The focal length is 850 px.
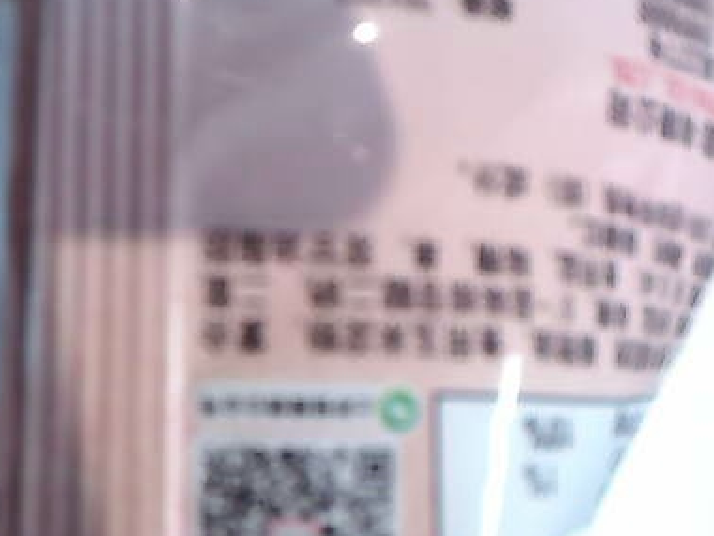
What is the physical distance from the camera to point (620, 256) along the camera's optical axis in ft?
0.196

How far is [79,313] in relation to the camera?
1.88 inches

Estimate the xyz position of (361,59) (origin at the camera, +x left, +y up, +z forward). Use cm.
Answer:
(0.0, 1.3, 5.2)

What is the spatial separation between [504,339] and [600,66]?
2.0 centimetres

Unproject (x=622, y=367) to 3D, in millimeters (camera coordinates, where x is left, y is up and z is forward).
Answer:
(-19, -7, 63)

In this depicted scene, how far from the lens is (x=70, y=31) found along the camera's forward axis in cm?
5.0

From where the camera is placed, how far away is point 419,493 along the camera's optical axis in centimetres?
5.1

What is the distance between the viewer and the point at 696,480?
1.082 ft

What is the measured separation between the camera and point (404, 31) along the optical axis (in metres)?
0.053

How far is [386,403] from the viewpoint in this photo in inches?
1.98

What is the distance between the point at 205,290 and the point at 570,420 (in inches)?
1.06

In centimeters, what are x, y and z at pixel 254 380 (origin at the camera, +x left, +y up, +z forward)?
(0.6, -0.6, 4.8)

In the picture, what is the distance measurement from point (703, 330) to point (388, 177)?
314 mm

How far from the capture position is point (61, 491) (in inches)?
1.84

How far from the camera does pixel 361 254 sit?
50 mm

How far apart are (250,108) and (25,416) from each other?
0.072ft

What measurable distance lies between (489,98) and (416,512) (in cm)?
2.6
